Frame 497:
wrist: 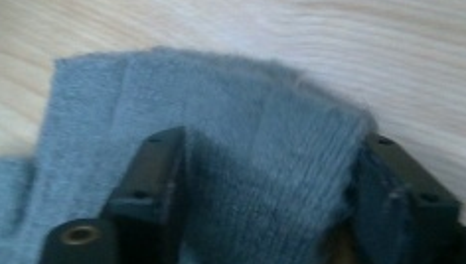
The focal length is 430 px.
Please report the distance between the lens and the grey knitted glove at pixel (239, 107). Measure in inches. roughly 3.8 inches
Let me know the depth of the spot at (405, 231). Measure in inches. roughly 2.8 inches
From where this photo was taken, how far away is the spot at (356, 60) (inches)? roughly 4.8 inches
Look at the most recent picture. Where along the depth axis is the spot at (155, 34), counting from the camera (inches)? roughly 5.6 inches
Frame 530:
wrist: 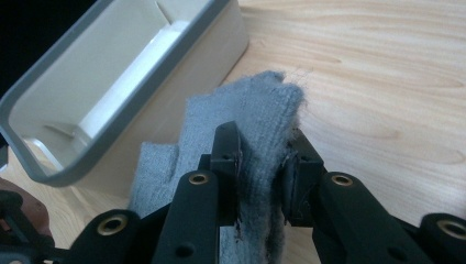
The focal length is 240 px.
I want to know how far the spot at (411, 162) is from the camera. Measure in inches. roughly 7.1 inches
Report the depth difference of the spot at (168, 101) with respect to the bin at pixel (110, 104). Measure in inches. roughly -4.5 inches
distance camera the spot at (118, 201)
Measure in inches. roughly 10.1 inches
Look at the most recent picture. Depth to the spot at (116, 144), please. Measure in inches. roughly 7.9 inches
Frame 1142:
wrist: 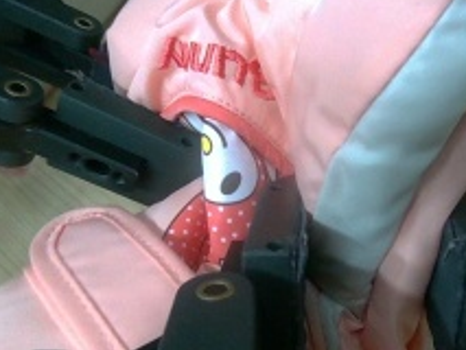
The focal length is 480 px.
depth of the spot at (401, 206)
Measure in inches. roughly 3.0 inches
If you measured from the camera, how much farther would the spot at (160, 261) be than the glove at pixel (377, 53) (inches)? roughly 0.9 inches
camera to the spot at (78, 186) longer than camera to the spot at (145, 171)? yes
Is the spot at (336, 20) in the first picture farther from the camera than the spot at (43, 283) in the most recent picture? yes
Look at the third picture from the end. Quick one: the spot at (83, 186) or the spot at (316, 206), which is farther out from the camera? the spot at (83, 186)
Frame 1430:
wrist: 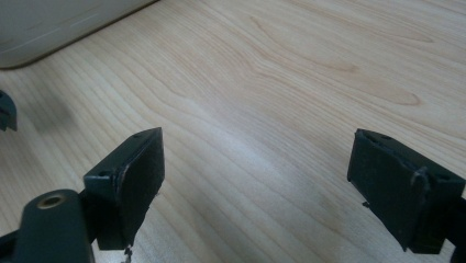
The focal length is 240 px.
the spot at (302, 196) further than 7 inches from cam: no
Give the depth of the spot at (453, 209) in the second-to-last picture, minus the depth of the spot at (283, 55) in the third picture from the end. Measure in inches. -7.7 inches
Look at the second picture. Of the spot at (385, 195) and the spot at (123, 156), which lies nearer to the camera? the spot at (385, 195)
